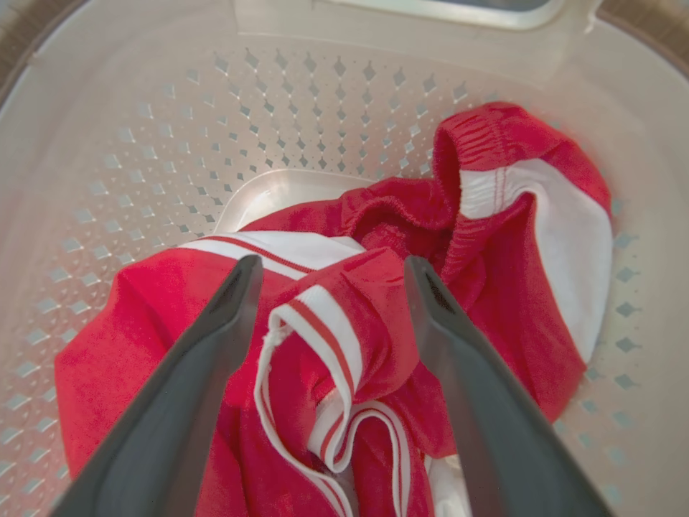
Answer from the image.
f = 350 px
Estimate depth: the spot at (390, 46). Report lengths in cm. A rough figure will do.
It's about 13 cm away.
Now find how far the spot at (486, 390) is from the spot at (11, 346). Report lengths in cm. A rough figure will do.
~15 cm
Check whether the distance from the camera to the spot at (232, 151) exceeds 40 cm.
No
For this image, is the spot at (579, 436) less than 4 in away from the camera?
No
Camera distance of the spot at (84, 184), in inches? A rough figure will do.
The spot at (84, 184) sits about 5 in away.
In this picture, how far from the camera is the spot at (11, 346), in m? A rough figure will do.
0.11 m.
